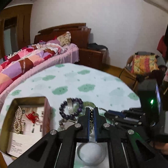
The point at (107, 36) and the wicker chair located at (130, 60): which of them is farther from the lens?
The point at (107, 36)
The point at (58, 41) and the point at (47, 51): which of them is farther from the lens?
The point at (58, 41)
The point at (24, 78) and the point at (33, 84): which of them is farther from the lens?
The point at (24, 78)
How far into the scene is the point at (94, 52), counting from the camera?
57.2 in
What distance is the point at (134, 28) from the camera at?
44.7 in
